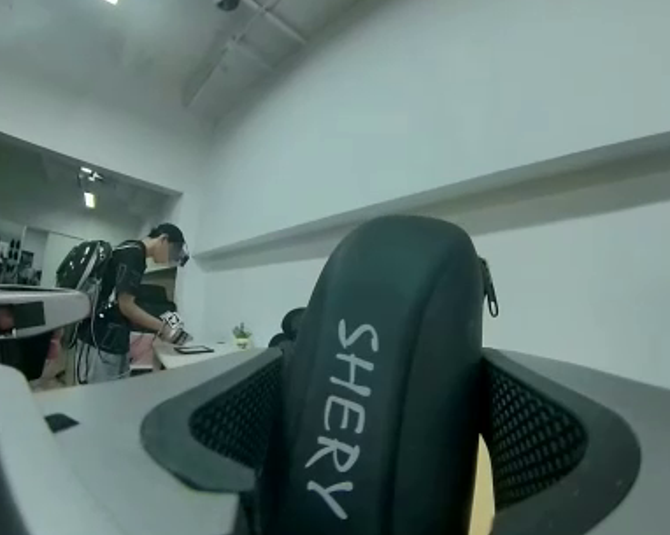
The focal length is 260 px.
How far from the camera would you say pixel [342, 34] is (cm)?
136.6 cm, roughly.
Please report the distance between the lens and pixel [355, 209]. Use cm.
That's 108.7 cm.
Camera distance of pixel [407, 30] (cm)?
Estimated at 98.1 cm.
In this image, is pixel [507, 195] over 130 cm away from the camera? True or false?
False.
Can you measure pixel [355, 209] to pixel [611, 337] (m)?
About 1.027 m, straight-line.
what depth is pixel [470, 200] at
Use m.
About 0.886 m.
